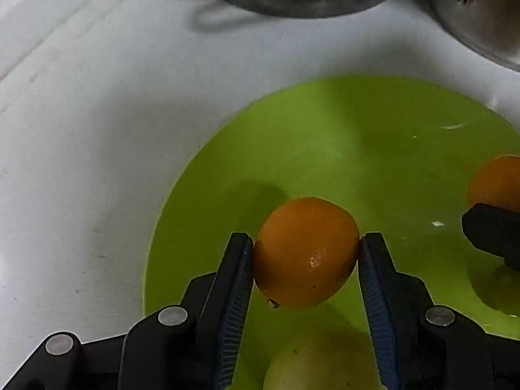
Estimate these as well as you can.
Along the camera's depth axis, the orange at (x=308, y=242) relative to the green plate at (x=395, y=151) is closer.
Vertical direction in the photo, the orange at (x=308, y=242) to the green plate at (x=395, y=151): up.
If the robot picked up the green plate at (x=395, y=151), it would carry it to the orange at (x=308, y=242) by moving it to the left in the frame.
